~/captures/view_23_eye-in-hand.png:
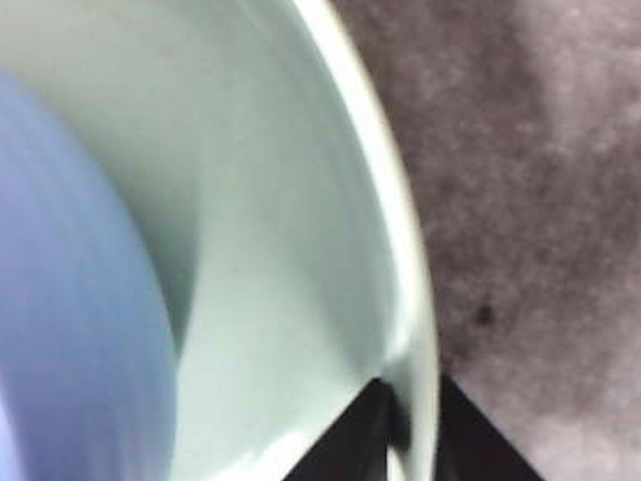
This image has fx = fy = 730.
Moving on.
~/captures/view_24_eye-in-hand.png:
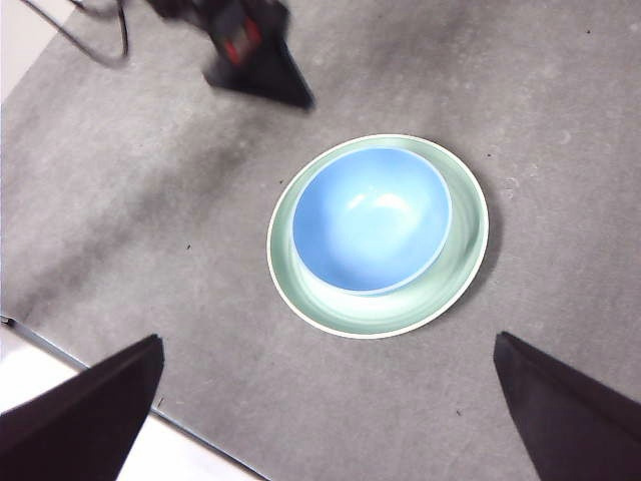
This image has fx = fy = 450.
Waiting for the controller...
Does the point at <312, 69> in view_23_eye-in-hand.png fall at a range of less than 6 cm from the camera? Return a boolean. False
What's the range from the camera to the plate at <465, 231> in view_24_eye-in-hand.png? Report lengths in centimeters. ~39.7 cm
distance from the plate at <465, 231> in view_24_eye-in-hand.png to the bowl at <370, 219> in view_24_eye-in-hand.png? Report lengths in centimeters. ~8.8 cm
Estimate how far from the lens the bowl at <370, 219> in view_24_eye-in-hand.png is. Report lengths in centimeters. ~43.3 cm
